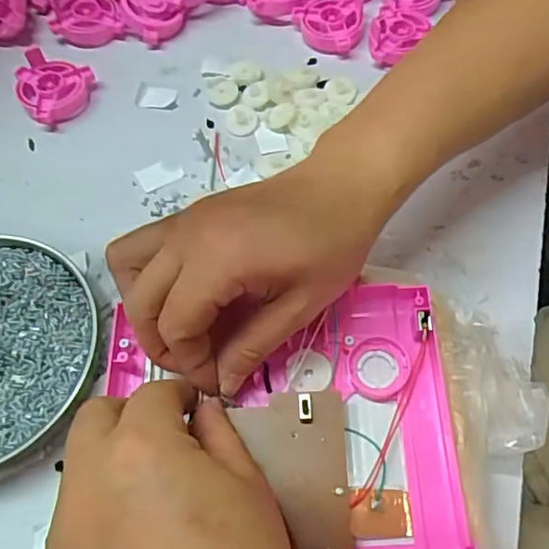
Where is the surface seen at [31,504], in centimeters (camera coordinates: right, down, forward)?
(-12.3, 11.7, 28.9)

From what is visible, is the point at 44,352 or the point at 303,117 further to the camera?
the point at 303,117

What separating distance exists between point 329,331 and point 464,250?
11.7cm

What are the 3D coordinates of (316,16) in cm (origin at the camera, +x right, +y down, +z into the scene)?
(3.3, -19.9, 44.2)

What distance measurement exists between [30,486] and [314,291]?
0.181 metres

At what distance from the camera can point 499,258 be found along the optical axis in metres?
0.347

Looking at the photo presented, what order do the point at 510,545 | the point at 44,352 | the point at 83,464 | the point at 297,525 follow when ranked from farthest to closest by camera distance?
the point at 44,352 → the point at 510,545 → the point at 297,525 → the point at 83,464

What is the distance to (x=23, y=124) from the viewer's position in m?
0.413

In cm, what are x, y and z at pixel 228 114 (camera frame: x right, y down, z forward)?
(-3.3, -11.4, 40.8)

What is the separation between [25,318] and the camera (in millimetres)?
328

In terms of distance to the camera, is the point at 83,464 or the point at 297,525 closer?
the point at 83,464

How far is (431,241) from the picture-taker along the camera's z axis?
356 mm

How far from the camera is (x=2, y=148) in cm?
40.6

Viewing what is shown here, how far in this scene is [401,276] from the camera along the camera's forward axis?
0.344 metres

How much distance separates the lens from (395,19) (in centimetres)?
43.9

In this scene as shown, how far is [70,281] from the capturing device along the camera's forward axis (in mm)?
329

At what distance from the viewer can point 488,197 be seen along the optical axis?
37.3 centimetres

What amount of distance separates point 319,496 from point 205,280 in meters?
0.108

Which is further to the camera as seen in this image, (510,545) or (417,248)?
(417,248)

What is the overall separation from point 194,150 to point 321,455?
9.17 inches

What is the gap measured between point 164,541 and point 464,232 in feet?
0.871

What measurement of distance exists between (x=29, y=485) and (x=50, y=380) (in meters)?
0.055

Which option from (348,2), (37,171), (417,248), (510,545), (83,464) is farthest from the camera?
(348,2)
